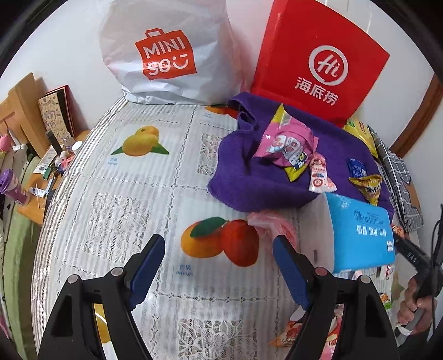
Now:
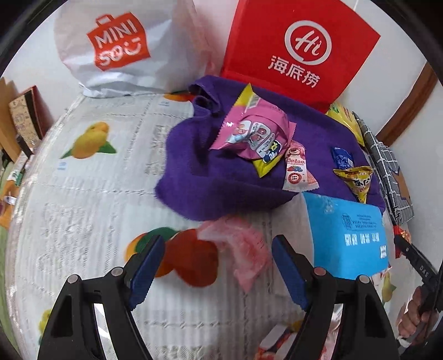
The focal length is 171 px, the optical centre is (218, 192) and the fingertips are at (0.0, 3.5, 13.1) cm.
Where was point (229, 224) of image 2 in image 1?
[269, 215]
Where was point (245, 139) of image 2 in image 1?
[281, 150]
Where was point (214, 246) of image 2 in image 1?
[256, 233]
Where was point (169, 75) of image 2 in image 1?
[211, 90]
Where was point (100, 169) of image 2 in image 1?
[154, 166]
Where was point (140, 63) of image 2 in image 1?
[187, 76]
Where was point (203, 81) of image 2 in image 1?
[240, 97]
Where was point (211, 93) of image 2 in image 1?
[248, 109]
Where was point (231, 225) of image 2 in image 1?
[270, 216]
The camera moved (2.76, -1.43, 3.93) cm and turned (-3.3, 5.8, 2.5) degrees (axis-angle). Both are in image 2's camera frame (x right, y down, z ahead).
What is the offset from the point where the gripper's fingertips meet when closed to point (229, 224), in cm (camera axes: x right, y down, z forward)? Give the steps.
Same point in image 1: (269, 215)
Lens distortion: too large to triangulate
Depth by eye ~ 14.1 cm
Right of the camera = (x - centre x) * depth / focal length = (229 - 218) * 14.1 / 171 = 0.9 cm
Down from the camera = (y - centre y) * depth / focal length = (224 - 192) * 14.1 / 171 = 2.6 cm
From the fingertips = (right, down, depth) - fingertips = (0.9, 2.6, 14.1) - (0.0, 3.5, 13.1) = (0.9, -0.9, 1.0) cm
If I closed now, would that point be between the fingertips? maybe
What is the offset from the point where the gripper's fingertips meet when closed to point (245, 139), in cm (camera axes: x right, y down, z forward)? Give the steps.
Same point in image 1: (281, 150)
Lens distortion: too large to triangulate
Depth by eye ~ 15.2 cm
Right of the camera ~ 2.4 cm
Down from the camera ~ -5.0 cm
From the fingertips = (right, down, depth) - fingertips = (2.4, -5.0, 15.2) - (0.0, 3.5, 13.1) = (2.4, -8.5, 2.1) cm
If I closed now, would that point be between the fingertips? no
